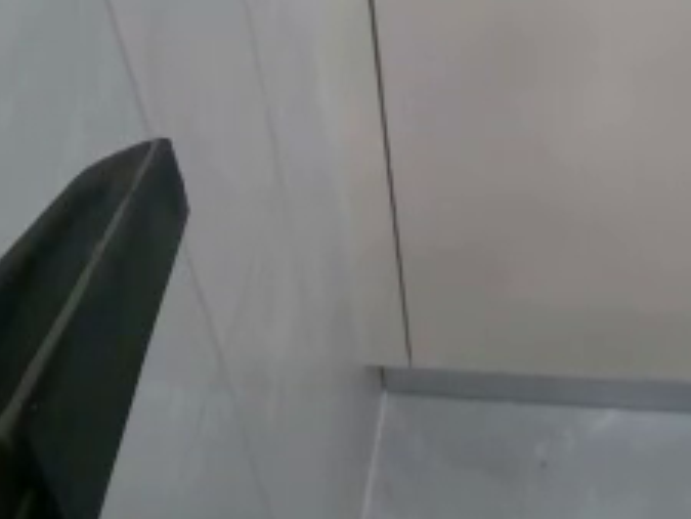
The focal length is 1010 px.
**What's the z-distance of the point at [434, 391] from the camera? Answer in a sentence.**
Along the camera's viewing axis, the point at [434, 391] is 83.7 cm out.

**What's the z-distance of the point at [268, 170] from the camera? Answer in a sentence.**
Along the camera's viewing axis, the point at [268, 170] is 45.5 cm out.

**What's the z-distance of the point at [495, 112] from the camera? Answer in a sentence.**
Along the camera's viewing axis, the point at [495, 112] is 54.3 cm out.

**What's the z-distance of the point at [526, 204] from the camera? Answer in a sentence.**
Along the camera's viewing axis, the point at [526, 204] is 59.4 cm out.

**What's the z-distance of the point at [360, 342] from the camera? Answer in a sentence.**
Along the camera's viewing axis, the point at [360, 342] is 71.7 cm out.

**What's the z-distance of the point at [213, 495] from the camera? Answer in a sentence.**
Along the camera's viewing axis, the point at [213, 495] is 41.0 cm out.

